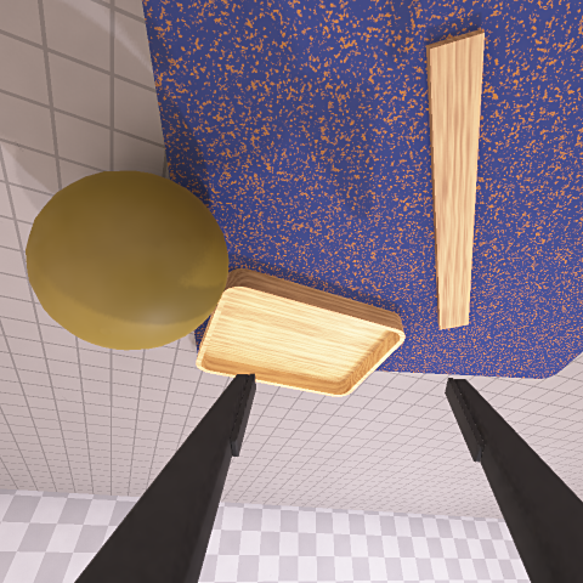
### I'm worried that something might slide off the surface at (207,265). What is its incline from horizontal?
69 degrees

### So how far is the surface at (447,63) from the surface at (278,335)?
164 mm

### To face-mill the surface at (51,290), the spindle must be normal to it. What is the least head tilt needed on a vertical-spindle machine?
36 degrees

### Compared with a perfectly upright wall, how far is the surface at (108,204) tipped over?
14 degrees

